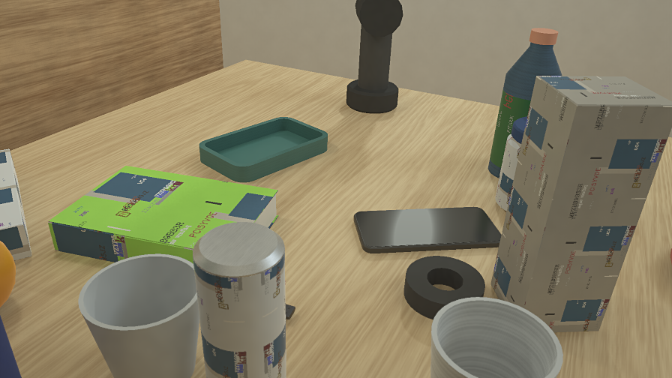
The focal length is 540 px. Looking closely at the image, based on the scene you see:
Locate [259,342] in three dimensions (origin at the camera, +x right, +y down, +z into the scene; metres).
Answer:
(-0.045, 0.091, 0.319)

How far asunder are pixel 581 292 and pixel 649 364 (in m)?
0.074

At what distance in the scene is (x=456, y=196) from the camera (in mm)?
648

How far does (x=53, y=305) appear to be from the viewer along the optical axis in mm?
455

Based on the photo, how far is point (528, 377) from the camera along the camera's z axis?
32.1 centimetres

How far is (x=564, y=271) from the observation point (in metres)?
0.417

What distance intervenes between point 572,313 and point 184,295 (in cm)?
30.9

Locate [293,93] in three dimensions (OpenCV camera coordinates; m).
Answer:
(-0.076, -0.171, 0.962)

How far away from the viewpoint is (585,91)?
376mm

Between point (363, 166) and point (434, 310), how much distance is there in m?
0.294

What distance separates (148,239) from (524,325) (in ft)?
1.085

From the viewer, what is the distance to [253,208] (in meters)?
0.542

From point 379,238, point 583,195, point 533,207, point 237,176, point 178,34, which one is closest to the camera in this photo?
point 583,195

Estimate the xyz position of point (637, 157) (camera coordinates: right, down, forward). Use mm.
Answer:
(209, -22, 373)

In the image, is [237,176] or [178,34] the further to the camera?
[178,34]

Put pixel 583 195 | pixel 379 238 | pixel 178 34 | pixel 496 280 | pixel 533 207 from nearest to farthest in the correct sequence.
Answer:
pixel 583 195, pixel 533 207, pixel 496 280, pixel 379 238, pixel 178 34

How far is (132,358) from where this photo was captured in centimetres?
34.6

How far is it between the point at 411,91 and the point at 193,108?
39.1 centimetres

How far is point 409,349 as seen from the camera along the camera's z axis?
42.6cm

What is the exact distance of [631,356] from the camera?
42.8cm

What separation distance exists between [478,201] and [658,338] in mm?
243

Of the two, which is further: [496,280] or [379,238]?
[379,238]

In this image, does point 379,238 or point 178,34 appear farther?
point 178,34
